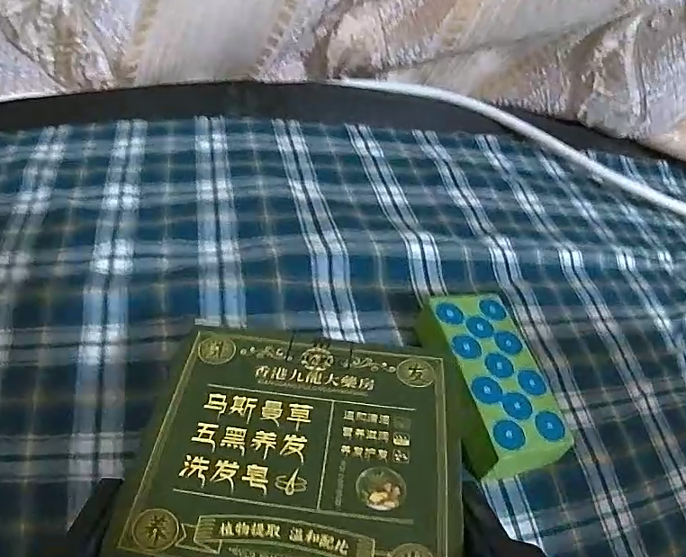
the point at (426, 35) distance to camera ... 28.3 cm
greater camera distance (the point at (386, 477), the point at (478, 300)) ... the point at (478, 300)
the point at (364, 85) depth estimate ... 31.4 cm
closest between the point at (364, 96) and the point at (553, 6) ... the point at (553, 6)
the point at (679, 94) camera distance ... 28.3 cm
